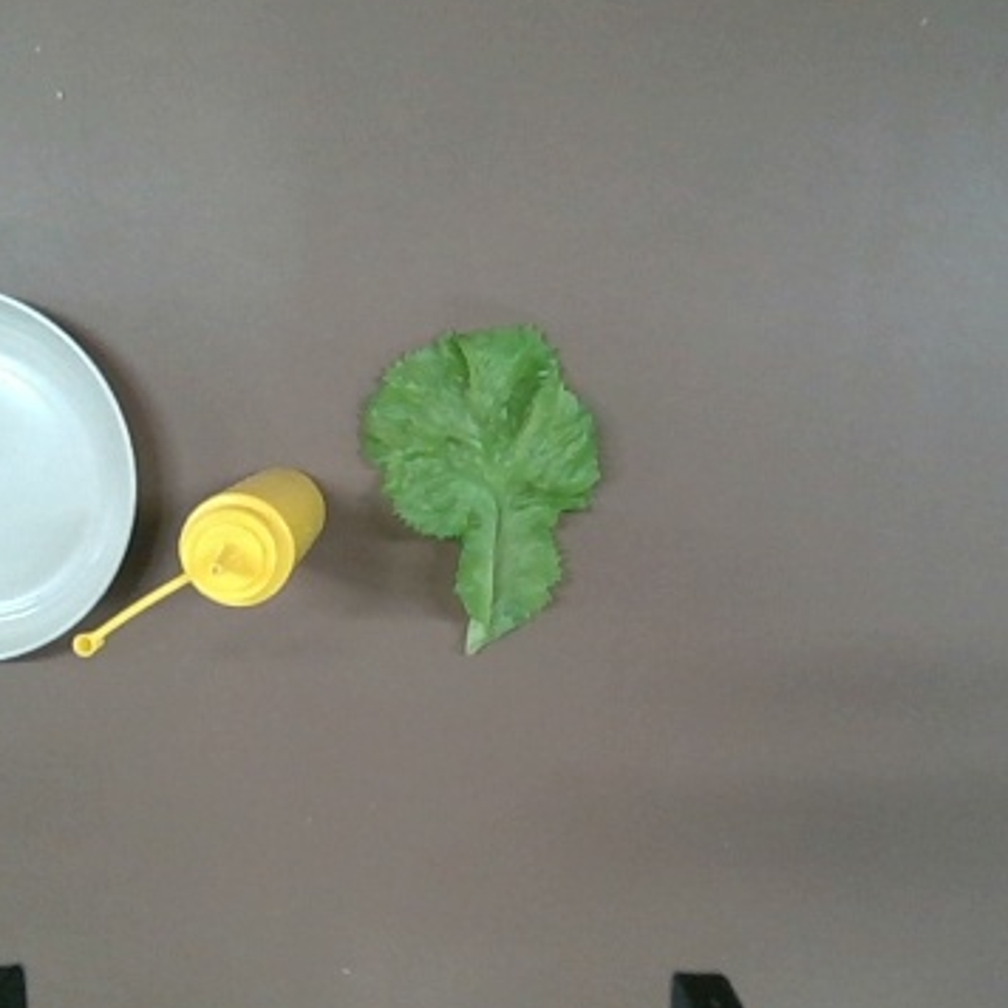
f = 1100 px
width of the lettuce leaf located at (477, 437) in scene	107 millimetres.
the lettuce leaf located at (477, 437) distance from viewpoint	565 millimetres.
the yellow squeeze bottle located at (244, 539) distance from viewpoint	438 millimetres.
